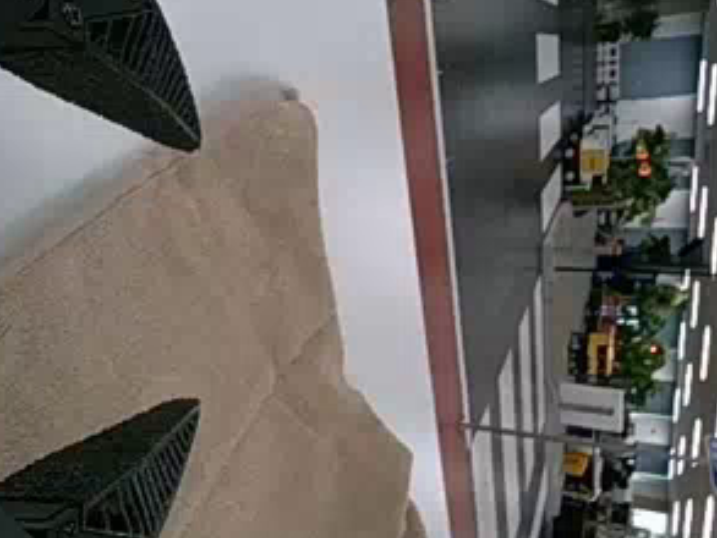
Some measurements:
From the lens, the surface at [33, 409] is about 26.8 cm away.
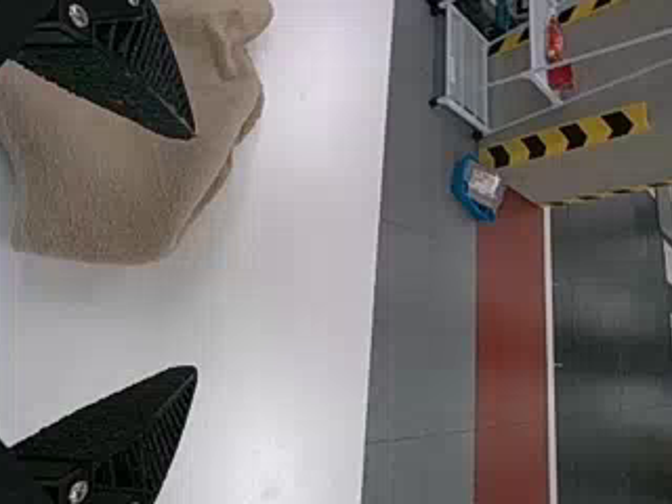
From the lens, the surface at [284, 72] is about 48.8 cm away.
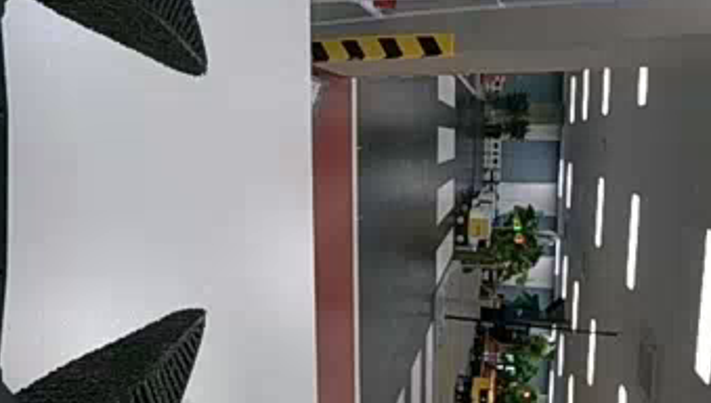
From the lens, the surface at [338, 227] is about 298.8 cm away.
